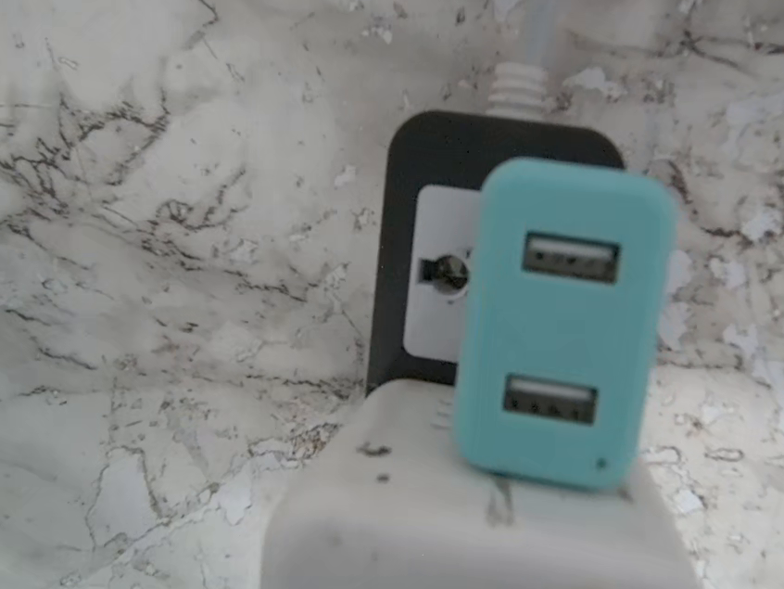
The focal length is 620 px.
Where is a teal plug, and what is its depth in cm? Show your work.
Location: (576, 225)
Edges: (539, 479), (585, 166)
Size in the image = √((585 − 539)² + (479 − 166)²) = 316 px
Real size ≈ 3.9 cm
Depth = focal length × real size ÷ size in the image = 620 × 3.9 ÷ 316 = 7.7 cm
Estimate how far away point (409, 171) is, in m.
0.121
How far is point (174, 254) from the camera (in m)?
0.169
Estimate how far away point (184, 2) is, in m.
0.158
